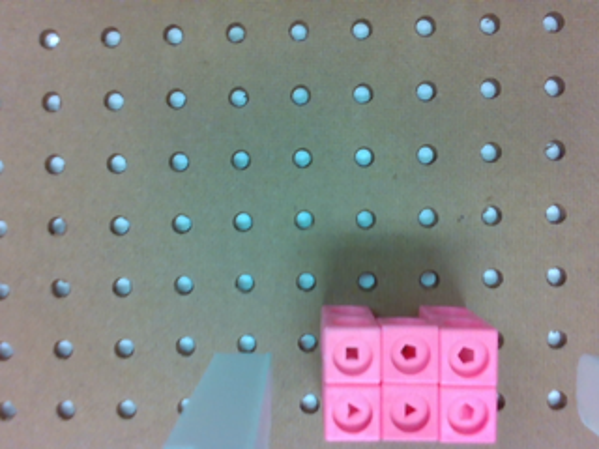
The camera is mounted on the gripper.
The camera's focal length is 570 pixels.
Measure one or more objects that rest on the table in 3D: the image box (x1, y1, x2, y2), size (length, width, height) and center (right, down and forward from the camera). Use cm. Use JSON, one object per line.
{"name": "pink plastic block", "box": [320, 309, 380, 384], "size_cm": [2.1, 1.9, 4.3], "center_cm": [1.7, 4.2, 21.5]}

